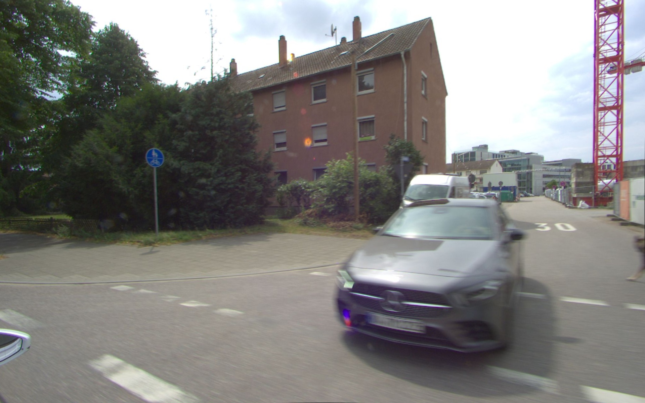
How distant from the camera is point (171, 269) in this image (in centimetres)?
758

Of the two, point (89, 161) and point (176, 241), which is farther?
point (89, 161)

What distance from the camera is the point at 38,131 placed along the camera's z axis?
16.4 metres

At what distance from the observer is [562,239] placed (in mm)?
11190

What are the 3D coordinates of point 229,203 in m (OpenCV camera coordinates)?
(-4.06, -0.18, 14.38)

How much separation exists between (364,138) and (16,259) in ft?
54.7

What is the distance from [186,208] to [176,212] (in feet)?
2.04

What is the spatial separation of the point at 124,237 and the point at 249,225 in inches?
208

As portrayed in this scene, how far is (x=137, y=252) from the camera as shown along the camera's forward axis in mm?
9541

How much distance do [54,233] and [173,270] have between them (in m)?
11.0

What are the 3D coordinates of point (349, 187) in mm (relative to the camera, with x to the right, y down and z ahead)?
(1296, -924, 15774)

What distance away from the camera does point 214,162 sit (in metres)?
13.7

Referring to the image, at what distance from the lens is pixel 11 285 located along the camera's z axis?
653cm

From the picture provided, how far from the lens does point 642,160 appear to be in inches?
1183

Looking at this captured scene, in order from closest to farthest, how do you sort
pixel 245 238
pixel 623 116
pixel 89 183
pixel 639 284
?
pixel 639 284
pixel 245 238
pixel 89 183
pixel 623 116

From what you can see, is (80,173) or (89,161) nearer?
(89,161)

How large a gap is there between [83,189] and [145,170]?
9.84 ft

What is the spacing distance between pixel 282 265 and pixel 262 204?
921 cm

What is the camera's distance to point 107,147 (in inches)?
502

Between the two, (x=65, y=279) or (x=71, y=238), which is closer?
(x=65, y=279)

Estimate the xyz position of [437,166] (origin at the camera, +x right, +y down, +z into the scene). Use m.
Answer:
(8.34, -2.91, 24.04)

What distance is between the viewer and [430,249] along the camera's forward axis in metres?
3.61

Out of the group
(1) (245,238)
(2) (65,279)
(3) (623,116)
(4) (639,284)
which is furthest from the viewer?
(3) (623,116)
